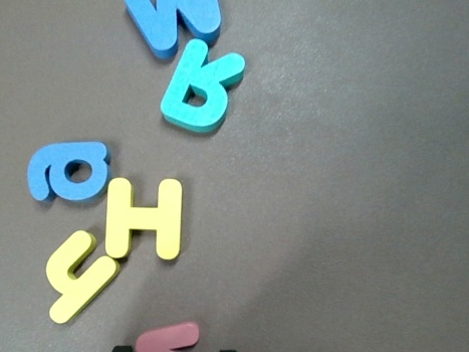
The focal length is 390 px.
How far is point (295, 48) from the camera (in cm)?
16.3
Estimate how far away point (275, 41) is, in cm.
16.4
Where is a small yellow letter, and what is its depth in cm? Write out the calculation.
Pixel: (83, 279)
Endpoints: (51, 256), (93, 298)
Span in the image = √((93 − 51)² + (298 − 256)²) = 59 px
Physical span ≈ 2.4 cm
Distance = focal length × physical span ÷ span in the image = 390 × 2.4 ÷ 59 = 15.9 cm
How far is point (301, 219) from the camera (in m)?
0.16
